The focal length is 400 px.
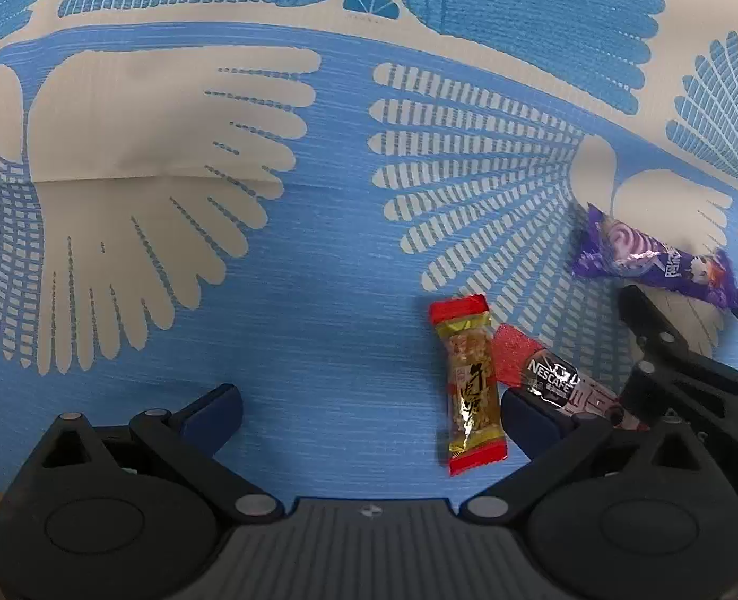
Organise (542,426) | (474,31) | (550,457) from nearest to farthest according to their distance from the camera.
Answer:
(550,457)
(542,426)
(474,31)

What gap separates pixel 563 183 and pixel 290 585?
0.610ft

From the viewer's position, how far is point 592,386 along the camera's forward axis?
160 mm

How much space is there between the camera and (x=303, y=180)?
0.155 metres

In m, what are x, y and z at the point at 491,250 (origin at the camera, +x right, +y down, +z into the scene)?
(0.053, -0.021, 0.166)

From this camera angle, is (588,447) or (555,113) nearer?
(588,447)

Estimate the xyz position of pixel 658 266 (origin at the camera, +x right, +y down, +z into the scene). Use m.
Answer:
(0.149, -0.017, 0.164)

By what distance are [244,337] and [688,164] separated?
25.8 cm

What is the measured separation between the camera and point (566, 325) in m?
0.166

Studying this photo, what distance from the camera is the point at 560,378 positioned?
0.158 metres

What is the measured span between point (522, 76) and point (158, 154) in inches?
6.24

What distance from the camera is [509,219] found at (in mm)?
166

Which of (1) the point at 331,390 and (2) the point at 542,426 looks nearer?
(2) the point at 542,426

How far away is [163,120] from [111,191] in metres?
0.039

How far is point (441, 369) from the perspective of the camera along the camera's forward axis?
157 millimetres

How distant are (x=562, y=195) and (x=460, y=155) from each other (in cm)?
5.5

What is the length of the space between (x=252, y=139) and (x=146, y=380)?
10.7cm

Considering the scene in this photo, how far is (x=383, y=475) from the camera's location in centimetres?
14.5

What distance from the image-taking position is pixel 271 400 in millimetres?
146

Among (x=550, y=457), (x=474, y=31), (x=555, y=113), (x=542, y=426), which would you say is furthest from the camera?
(x=555, y=113)

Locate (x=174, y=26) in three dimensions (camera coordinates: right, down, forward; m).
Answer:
(-0.078, -0.109, 0.115)

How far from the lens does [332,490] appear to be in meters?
0.142

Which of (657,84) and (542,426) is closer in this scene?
(542,426)
